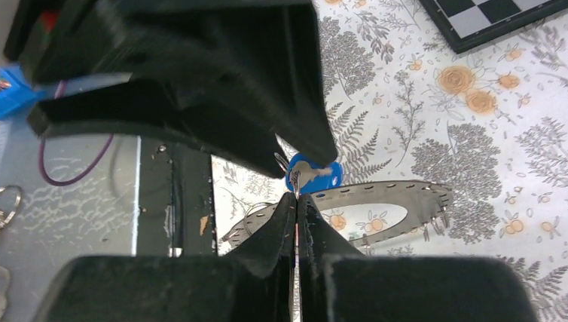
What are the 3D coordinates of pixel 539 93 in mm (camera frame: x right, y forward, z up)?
(278, 338, 74)

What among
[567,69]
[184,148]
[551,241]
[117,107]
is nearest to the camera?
[117,107]

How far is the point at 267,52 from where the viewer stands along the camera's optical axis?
5.78 inches

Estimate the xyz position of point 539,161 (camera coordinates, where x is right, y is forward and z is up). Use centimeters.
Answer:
(25.8, 31.4, -0.1)

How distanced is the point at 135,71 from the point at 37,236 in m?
0.578

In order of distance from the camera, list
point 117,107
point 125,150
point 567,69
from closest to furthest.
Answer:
point 117,107 < point 567,69 < point 125,150

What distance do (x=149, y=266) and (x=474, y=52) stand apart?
0.451 m

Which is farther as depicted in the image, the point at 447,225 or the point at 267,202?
the point at 267,202

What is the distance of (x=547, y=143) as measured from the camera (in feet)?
1.042

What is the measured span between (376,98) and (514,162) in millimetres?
168

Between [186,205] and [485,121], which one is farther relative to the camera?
[186,205]

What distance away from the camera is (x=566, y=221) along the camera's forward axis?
287 mm

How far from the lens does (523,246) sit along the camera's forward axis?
0.293 metres

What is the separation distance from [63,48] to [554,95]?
0.426 metres

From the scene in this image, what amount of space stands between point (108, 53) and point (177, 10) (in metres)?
0.023

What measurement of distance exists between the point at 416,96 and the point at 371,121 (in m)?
0.062

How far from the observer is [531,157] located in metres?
0.318

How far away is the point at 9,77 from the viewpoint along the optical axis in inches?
24.66

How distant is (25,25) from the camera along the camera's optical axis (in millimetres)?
105

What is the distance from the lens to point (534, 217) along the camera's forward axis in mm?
298

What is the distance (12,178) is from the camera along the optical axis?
62.3 centimetres

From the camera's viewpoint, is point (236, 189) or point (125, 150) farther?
point (125, 150)

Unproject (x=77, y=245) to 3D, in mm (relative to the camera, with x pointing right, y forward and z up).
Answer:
(-307, 497, -126)
